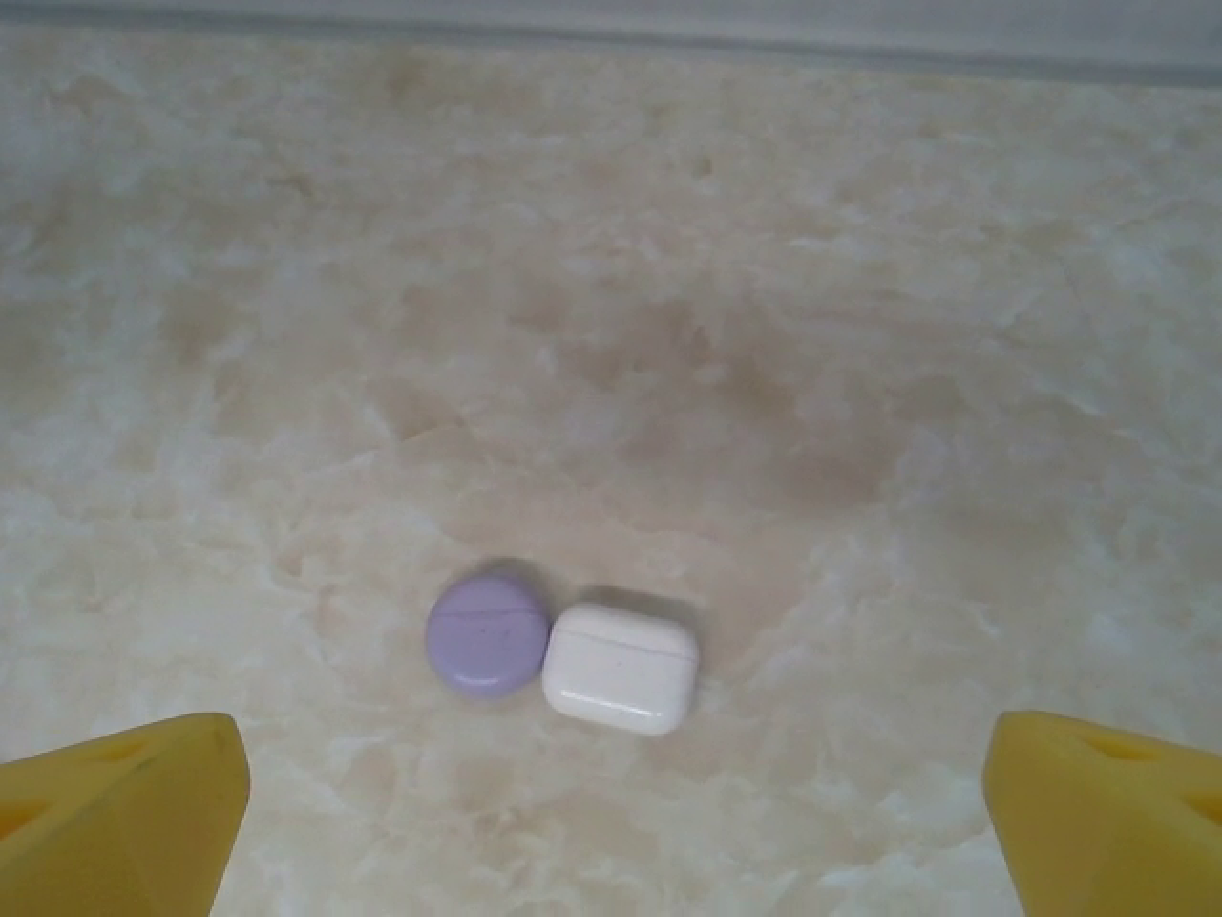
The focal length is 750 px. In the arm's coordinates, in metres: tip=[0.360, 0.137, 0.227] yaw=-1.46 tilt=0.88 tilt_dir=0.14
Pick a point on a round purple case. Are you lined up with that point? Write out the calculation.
Round purple case: at (485, 635)
Where the gripper would land if lowered vertically: (635, 789)
Gap right in the image: about -0.057 m
Gap up in the image: about 0.057 m
Image right, in the arm's axes = (cos(yaw), sin(yaw)) = (cos(-1.46), sin(-1.46)) = (0.111, -0.994)
Image up, in the arm's axes = (-sin(yaw), cos(yaw)) = (0.994, 0.111)
Move = gap right * image right + gap up * image up = -0.057 * (0.111, -0.994) + 0.057 * (0.994, 0.111) = (0.050, 0.063) m
Goal = tip + move = (0.360, 0.137) + (0.050, 0.063) = (0.410, 0.200) m
Distance to move = sqrt(0.050^2 + 0.063^2) = 0.080 m
Lined up (within 0.02 m)? 0.080 >= 0.02, so no
